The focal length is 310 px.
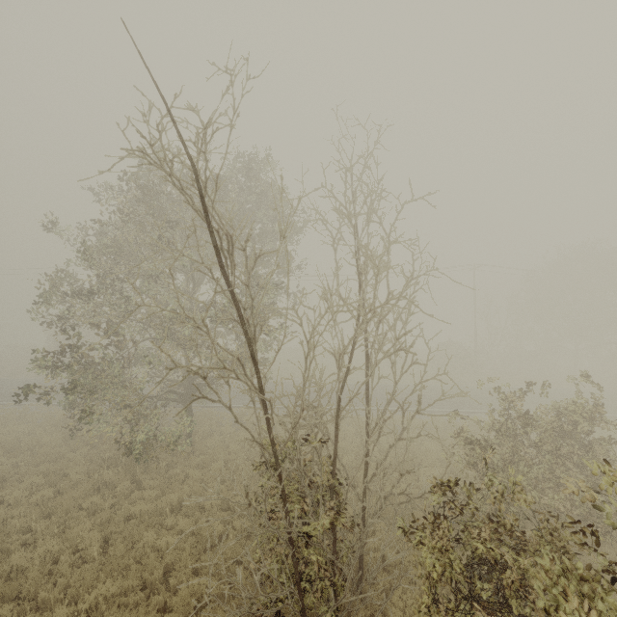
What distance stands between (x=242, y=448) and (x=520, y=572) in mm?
12378

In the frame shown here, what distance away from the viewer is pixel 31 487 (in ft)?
37.8

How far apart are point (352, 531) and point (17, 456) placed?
15886mm

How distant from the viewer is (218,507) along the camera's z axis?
10.6 m

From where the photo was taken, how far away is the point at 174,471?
1267cm

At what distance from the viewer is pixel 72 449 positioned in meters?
15.0

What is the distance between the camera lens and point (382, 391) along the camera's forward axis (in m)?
25.1

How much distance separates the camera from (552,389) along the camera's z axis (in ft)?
88.1

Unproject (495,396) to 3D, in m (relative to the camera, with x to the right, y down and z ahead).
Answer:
(14.64, 6.92, 24.20)

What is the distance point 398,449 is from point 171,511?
33.7 feet

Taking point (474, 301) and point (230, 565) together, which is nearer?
point (230, 565)

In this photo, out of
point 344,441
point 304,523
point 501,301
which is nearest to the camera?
point 304,523

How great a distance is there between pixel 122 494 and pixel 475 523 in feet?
38.8

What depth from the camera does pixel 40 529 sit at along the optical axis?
938cm

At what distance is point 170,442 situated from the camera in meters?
11.6

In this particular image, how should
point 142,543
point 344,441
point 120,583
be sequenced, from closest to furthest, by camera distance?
1. point 120,583
2. point 142,543
3. point 344,441

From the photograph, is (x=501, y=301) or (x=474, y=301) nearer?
(x=474, y=301)

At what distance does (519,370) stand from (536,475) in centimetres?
3099

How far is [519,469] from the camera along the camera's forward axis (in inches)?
386

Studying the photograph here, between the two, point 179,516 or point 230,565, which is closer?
point 230,565

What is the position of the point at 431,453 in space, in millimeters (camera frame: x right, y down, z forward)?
(5622, 6636, 14109)

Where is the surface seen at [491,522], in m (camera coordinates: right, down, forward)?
(2.87, 3.35, 4.84)
